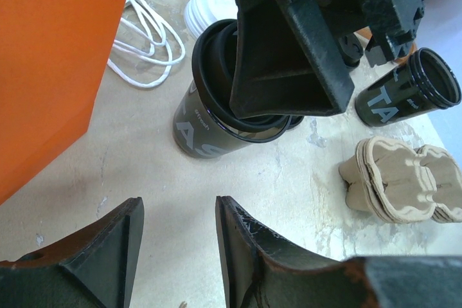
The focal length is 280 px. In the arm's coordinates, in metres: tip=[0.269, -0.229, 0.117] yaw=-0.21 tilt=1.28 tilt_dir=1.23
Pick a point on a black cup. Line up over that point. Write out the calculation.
Black cup: at (418, 89)
Where the gripper would land: (135, 231)
Offset right in the picture ≈ 0.336 m
Offset up in the picture ≈ 0.190 m
Picture right, in the arm's axes = (cos(yaw), sin(yaw)) = (cos(-0.21), sin(-0.21)) = (0.978, -0.208)
Picture up, in the arm's axes = (-sin(yaw), cos(yaw)) = (0.208, 0.978)
Move = offset right × picture right + offset up × picture up = 0.336 × (0.978, -0.208) + 0.190 × (0.208, 0.978) = (0.368, 0.116) m
New position = tip + move = (0.269, -0.229) + (0.368, 0.116) = (0.637, -0.113) m
Distance to move = √(0.368² + 0.116²) = 0.386 m
Lined up before the move (within 0.02 m)? 0.386 ≥ 0.02, so no
